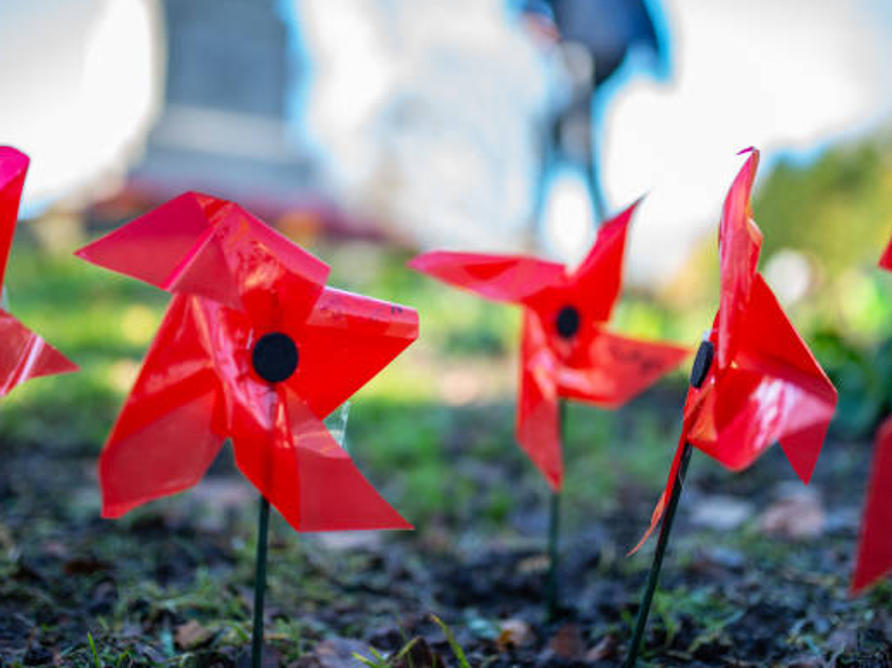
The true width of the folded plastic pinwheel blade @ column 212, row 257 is 0.034 m.
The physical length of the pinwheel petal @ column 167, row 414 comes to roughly 0.083 m.
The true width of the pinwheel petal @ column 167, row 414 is 0.037 m.
